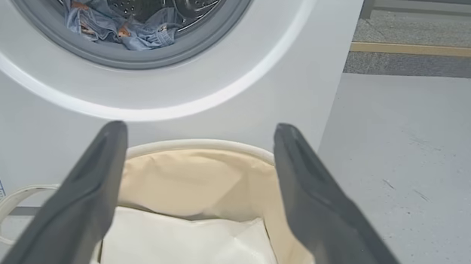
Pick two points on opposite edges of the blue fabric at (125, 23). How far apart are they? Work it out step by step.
True size ≈ 16.5 cm
Endpoints: (66, 12), (175, 33)
Apparent size = sqrt((175 - 66)^2 + (33 - 12)^2) = 111 px
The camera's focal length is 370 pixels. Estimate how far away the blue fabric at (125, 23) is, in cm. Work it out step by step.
Distance = focal length * true size / apparent size = 370 * 16.5 / 111 = 55.0 cm
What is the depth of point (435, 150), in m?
0.959
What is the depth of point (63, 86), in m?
0.561
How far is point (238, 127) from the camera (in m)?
0.592
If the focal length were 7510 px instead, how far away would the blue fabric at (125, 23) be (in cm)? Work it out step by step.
Distance = focal length * true size / apparent size = 7510 * 16.5 / 111 = 1116.4 cm
